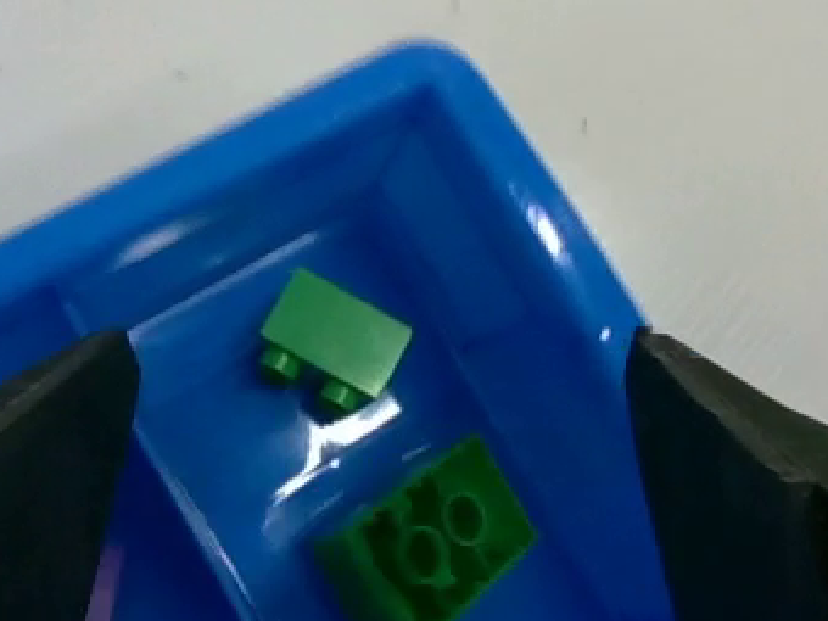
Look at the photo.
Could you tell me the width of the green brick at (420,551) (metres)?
About 0.03 m
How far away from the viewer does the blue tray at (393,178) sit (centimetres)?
About 24 cm
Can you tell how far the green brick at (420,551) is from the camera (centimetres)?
About 22 cm
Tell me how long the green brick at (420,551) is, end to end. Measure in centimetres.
About 5 cm
